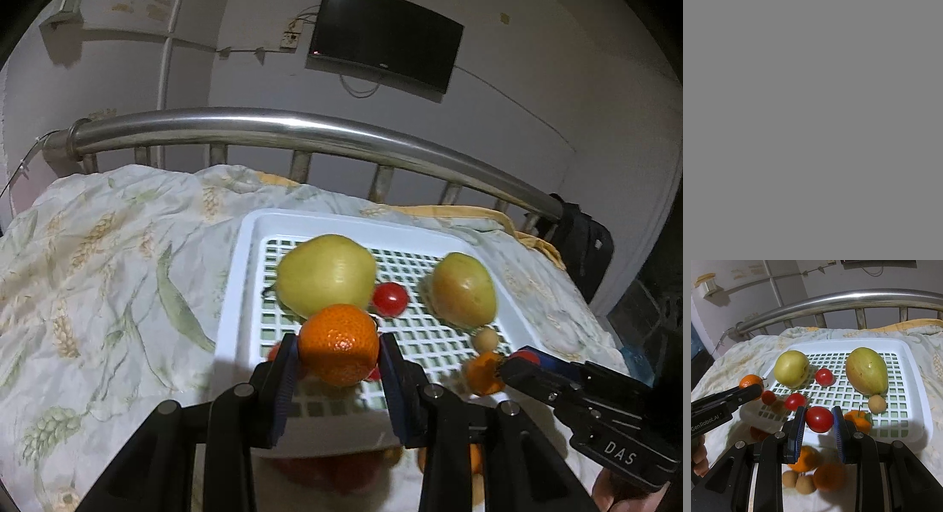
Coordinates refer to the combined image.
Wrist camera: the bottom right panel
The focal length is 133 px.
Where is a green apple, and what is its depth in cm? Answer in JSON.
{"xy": [791, 369], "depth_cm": 22.6}
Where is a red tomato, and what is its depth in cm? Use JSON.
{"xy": [819, 419], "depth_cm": 10.4}
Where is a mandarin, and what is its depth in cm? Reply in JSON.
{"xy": [858, 420], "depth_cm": 14.7}
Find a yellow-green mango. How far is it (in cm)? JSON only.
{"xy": [865, 373], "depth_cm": 17.6}
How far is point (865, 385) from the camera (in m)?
0.180
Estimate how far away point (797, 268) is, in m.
1.091
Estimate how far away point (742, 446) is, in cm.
5.9
